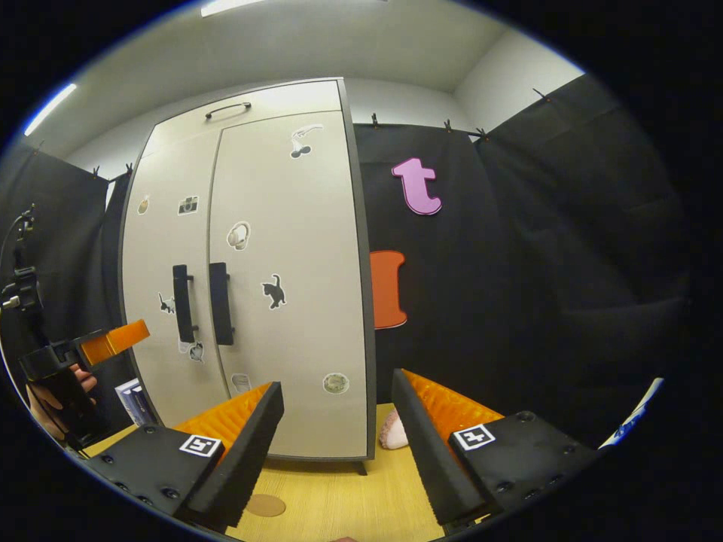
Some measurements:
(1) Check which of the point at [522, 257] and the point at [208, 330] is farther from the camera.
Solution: The point at [522, 257]
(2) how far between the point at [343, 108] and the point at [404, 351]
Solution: 91.0 cm
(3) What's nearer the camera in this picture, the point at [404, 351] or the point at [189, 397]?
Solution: The point at [189, 397]
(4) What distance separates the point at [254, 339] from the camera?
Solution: 36.8 cm
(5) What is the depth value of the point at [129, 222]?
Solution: 34.2 cm
